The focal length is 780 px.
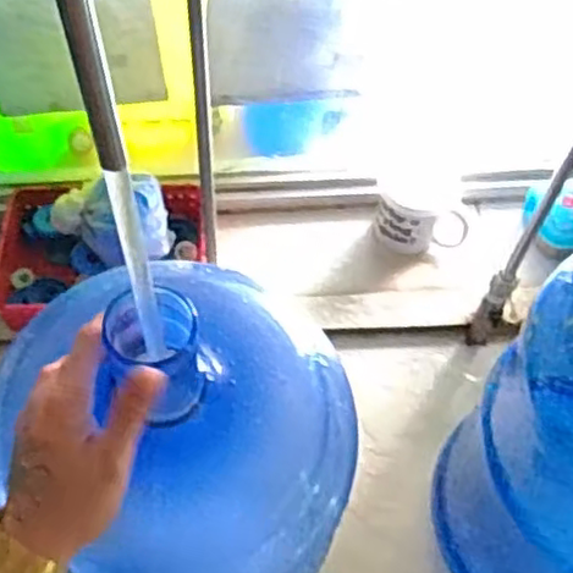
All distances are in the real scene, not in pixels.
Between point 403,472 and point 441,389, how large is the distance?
0.12 metres

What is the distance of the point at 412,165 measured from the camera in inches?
39.92

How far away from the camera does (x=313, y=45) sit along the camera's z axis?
34.47 inches

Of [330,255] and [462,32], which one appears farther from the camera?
[330,255]

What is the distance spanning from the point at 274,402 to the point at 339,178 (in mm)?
567

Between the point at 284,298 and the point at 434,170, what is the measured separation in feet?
0.82

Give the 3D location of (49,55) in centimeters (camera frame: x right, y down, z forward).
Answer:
(-27.2, -26.6, 85.3)

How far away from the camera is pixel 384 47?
0.93 metres

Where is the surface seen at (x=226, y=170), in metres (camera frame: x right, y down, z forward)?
(-0.083, -0.158, 1.046)

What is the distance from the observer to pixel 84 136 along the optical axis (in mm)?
1085

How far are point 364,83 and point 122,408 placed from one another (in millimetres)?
648

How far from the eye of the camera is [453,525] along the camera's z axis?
817mm

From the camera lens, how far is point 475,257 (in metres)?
1.04

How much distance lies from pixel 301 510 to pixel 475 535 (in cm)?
34.3

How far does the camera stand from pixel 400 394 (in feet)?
3.12

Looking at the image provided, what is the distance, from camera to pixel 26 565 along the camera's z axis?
413 millimetres

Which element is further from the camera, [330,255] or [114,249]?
[330,255]

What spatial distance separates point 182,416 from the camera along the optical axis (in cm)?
49.2

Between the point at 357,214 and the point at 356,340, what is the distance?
6.97 inches

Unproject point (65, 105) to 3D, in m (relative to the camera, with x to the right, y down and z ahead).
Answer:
(-0.273, -0.224, 0.921)
